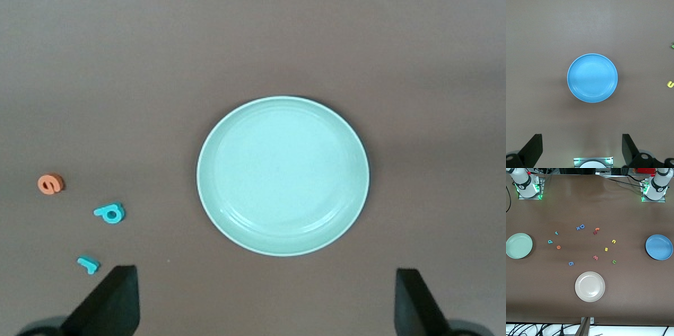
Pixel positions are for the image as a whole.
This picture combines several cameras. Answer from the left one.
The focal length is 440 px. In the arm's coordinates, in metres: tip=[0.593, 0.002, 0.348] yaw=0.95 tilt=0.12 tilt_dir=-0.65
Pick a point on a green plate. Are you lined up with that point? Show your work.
Green plate: pixel (282, 173)
Going straight down, the gripper lands at: (287, 103)
Gap right in the picture: about -0.007 m
Gap up in the picture: about -0.088 m
Picture right, in the arm's axes = (cos(yaw), sin(yaw)) = (cos(0.95), sin(0.95)) = (0.582, 0.813)
Picture up, in the arm's axes = (-sin(yaw), cos(yaw)) = (-0.813, 0.582)
Move = gap right * picture right + gap up * picture up = -0.007 * (0.582, 0.813) + (-0.088) * (-0.813, 0.582) = (0.067, -0.057) m
Goal = tip + move = (0.593, 0.002) + (0.067, -0.057) = (0.660, -0.055) m
Length of the move = sqrt(0.067^2 + (-0.057)^2) = 0.088 m
Lined up (within 0.02 m)? 0.088 >= 0.02, so no
